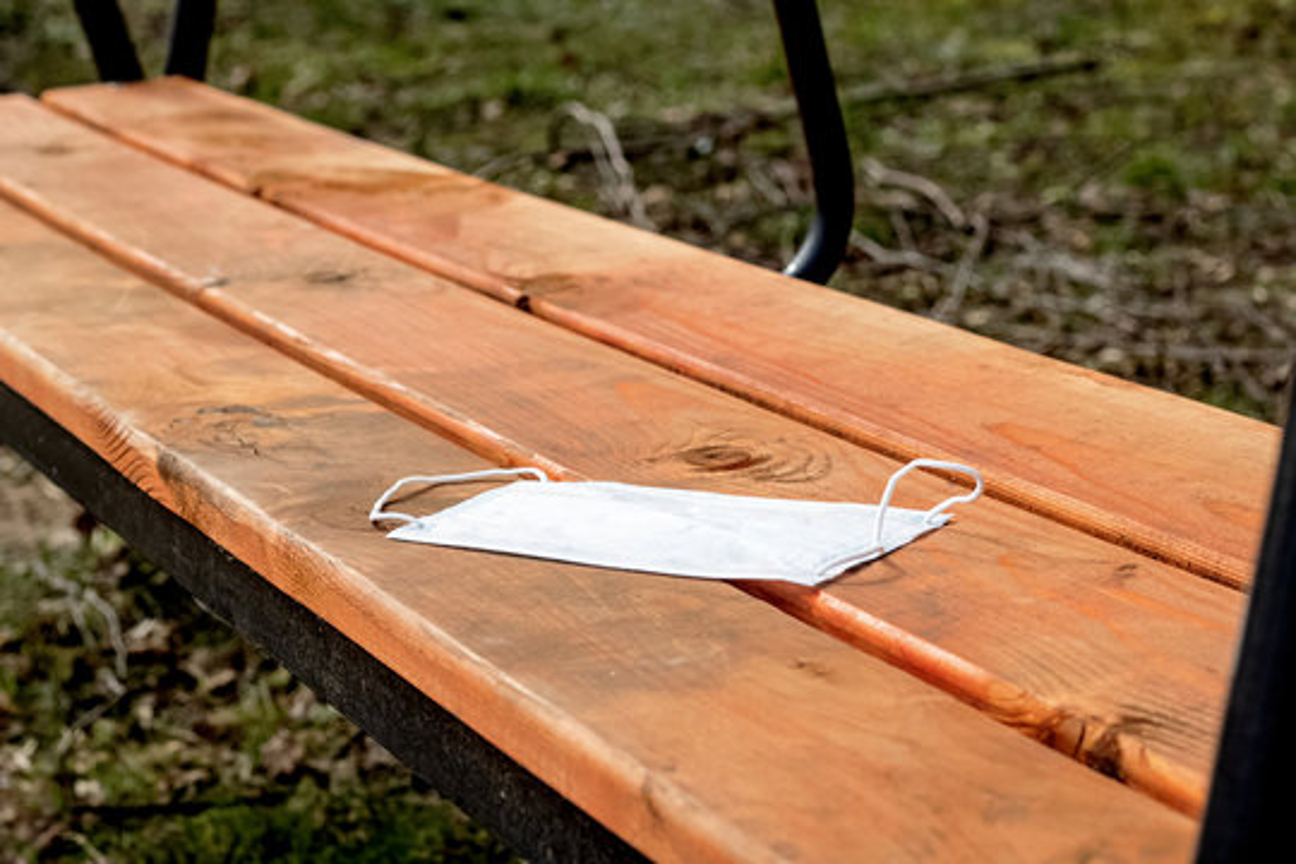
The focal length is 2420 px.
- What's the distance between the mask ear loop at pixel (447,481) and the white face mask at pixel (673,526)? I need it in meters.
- 0.082 meters
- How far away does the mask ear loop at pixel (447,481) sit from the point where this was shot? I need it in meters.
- 0.738 meters
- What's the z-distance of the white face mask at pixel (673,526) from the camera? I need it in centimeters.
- 69.6 centimeters
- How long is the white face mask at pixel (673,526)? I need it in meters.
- 0.174 meters
